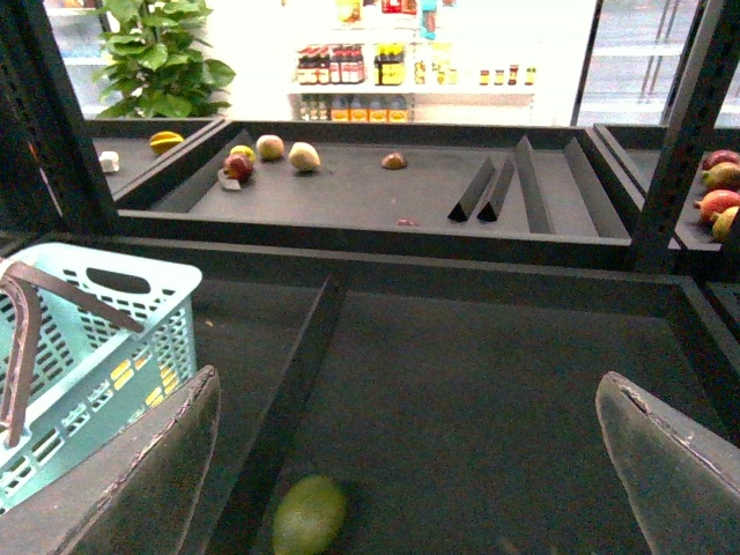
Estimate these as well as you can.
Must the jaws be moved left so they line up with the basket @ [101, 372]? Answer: yes
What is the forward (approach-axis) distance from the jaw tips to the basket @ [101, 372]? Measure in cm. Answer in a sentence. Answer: The forward distance from the fingertips along the gripper's pointing direction to the basket @ [101, 372] is 25.5 centimeters.
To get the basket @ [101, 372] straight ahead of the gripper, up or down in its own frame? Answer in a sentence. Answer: To aim directly at the basket @ [101, 372], the end effector must shift, in its own frame, down.
